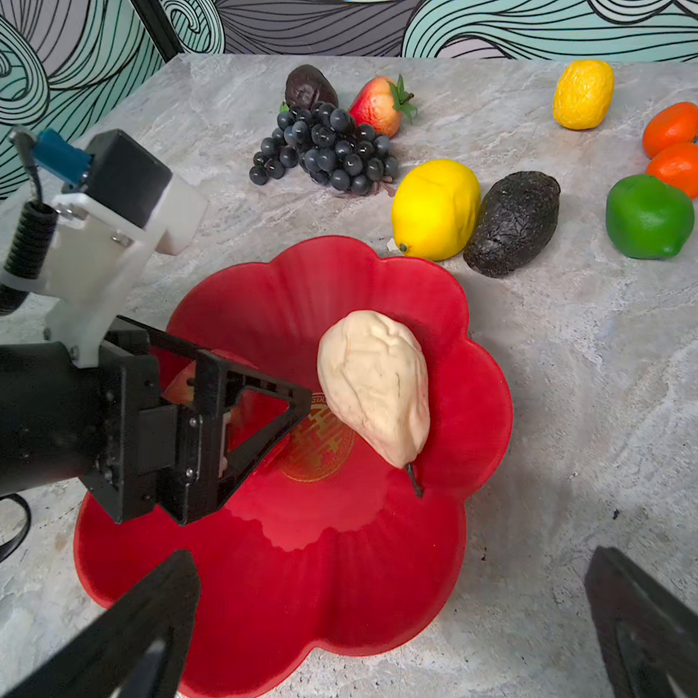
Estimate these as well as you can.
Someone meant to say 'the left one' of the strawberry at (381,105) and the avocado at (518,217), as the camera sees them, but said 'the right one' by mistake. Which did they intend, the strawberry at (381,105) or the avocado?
the strawberry
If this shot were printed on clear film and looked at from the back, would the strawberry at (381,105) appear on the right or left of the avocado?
right
